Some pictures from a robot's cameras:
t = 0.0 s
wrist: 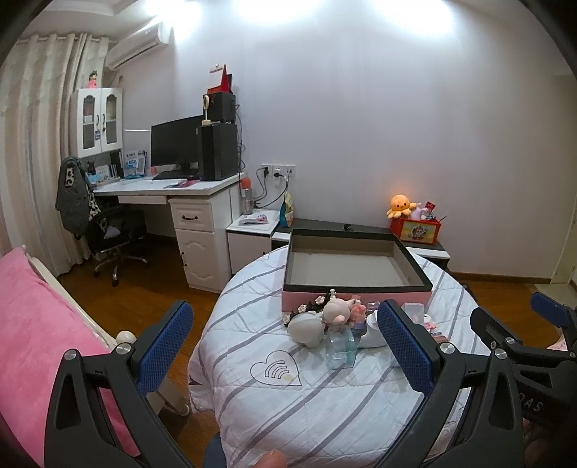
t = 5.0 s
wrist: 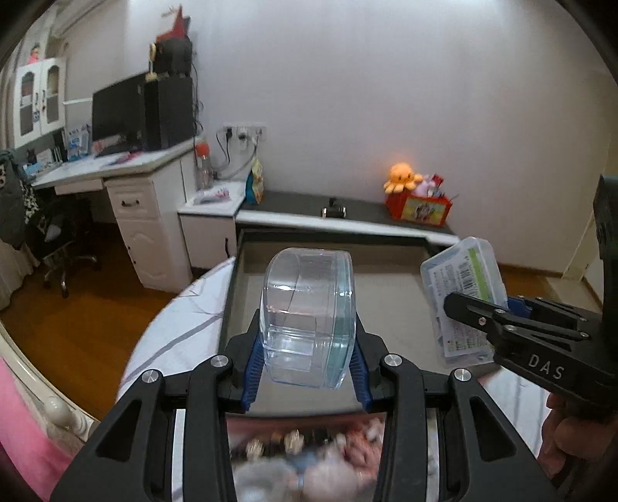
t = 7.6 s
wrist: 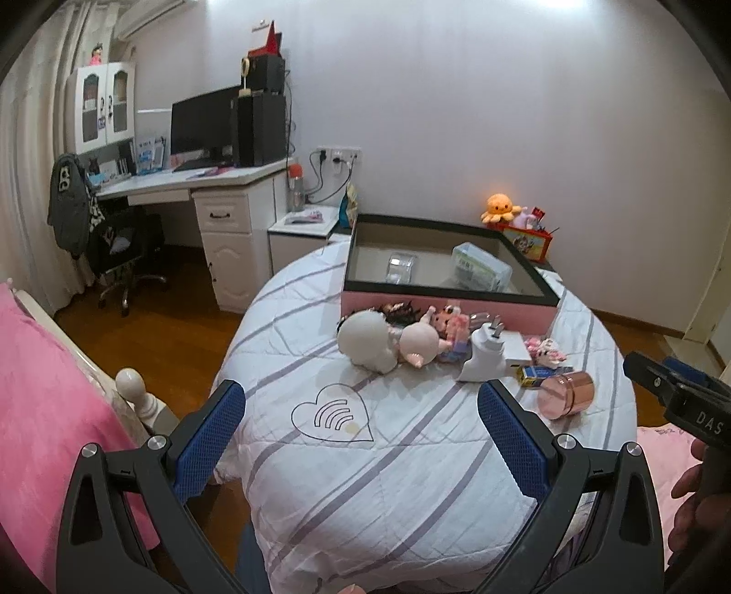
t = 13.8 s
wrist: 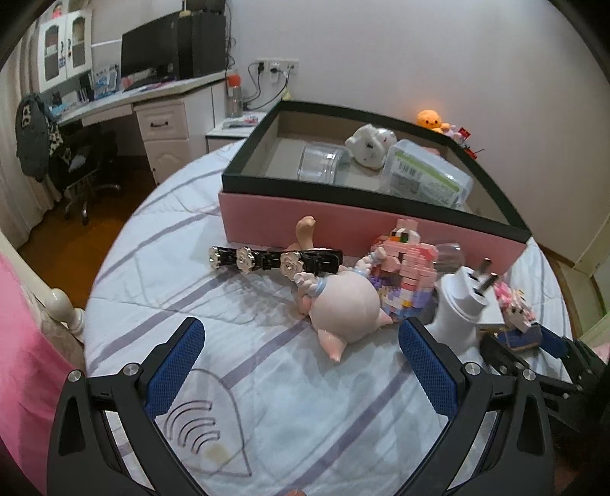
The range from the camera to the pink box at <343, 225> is 0.16 m.
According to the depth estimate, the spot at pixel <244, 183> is 0.14 m from the camera.
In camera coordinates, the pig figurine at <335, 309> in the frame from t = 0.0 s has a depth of 0.30 m.
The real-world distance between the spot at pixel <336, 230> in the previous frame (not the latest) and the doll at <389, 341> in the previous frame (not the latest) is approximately 1.17 m.
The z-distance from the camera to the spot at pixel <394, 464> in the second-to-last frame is 0.19 m.
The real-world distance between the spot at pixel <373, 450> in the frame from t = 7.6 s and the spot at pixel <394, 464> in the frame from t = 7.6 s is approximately 0.02 m.
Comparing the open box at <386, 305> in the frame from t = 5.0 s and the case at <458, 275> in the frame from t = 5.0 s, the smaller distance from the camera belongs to the case.
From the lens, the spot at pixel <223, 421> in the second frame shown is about 0.06 m away.
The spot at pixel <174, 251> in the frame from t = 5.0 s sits 1.06 m from the camera.
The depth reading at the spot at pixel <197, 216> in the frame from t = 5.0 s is 1.05 m.
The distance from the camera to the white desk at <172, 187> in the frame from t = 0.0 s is 1.23 m.
